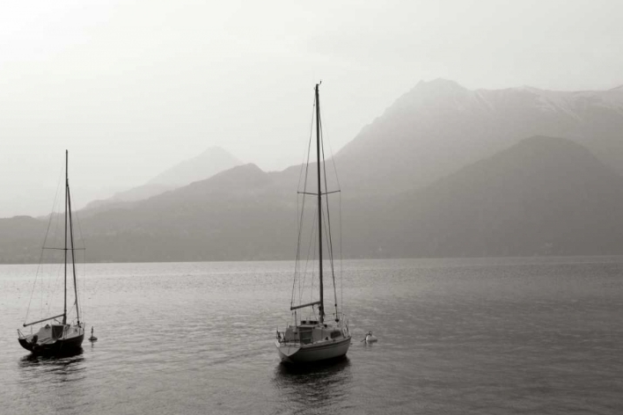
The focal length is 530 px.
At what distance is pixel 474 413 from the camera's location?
35.2m

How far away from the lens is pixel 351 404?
37.6 metres

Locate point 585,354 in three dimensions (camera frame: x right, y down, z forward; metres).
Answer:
(26.95, 14.53, 52.49)

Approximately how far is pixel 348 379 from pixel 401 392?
5.34 metres

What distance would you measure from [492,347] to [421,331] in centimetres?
1310

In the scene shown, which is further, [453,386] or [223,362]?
[223,362]

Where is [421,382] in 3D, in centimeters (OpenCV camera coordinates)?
(881, 1404, 4247)

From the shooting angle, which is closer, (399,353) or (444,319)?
(399,353)

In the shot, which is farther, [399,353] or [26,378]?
[399,353]

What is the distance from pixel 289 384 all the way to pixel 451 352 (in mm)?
20101

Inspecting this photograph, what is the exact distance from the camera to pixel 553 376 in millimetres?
44065

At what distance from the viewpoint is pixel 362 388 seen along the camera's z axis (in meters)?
41.4

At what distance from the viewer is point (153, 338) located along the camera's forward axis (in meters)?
66.1

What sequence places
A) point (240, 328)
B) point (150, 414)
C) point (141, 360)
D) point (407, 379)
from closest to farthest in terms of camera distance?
1. point (150, 414)
2. point (407, 379)
3. point (141, 360)
4. point (240, 328)

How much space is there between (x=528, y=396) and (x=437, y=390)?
6394 millimetres

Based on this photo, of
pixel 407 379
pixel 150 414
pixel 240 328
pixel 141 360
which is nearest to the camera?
pixel 150 414

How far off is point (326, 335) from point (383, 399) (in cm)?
1068

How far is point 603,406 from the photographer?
36.2 meters

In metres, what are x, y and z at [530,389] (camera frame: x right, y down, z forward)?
(16.57, 13.80, 40.41)

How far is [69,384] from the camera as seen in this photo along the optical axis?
43512 millimetres

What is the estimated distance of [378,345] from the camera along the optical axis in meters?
59.0

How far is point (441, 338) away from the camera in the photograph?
62423mm

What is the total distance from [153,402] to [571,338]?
48.0 metres
